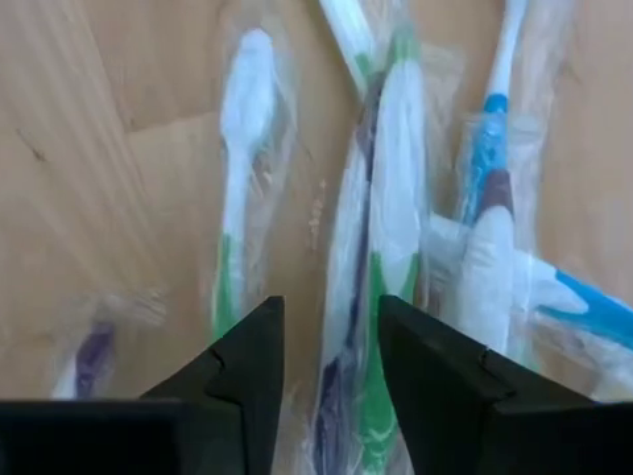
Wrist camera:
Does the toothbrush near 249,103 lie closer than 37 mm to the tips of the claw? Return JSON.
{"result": false}
